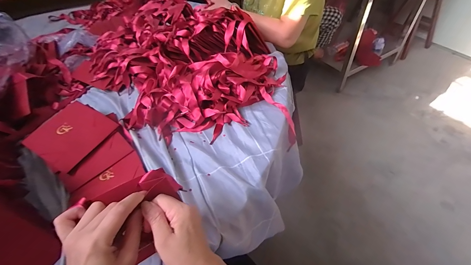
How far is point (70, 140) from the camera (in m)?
0.498
